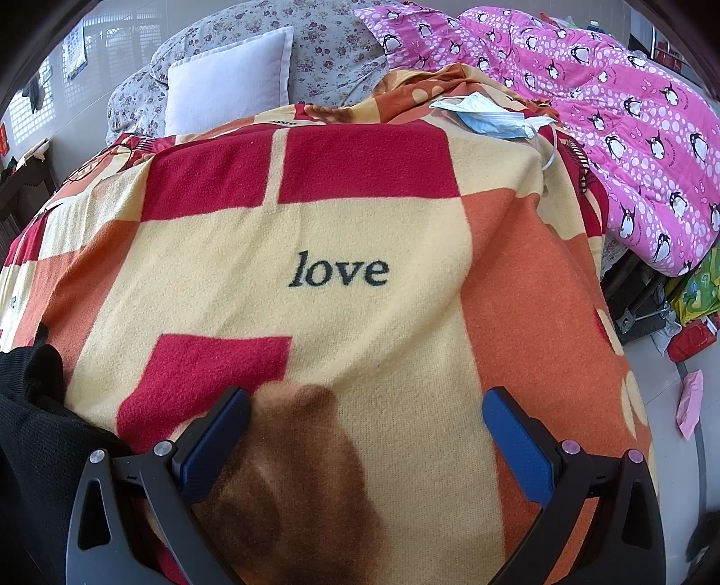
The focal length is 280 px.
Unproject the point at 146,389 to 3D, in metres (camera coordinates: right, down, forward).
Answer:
(-0.111, 0.041, 0.104)

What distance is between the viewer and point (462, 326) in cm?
12.9

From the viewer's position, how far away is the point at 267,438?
100 mm

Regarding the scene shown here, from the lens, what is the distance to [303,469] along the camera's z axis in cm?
9.3

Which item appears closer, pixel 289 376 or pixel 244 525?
pixel 244 525

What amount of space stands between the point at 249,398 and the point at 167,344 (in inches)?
2.48

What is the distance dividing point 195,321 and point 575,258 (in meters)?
0.310

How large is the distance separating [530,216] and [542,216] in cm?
10.2

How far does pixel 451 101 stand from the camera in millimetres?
318

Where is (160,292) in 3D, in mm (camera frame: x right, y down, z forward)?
(-131, -11, 142)

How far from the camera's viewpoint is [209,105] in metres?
0.463

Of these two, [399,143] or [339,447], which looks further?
[399,143]

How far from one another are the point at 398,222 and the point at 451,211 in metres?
0.035

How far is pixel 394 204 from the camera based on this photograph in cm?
16.9

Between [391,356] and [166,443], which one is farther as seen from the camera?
[391,356]

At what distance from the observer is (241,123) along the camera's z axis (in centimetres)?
41.3

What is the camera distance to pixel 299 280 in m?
0.147

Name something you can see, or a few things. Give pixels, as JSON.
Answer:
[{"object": "pants", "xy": [41, 432]}]
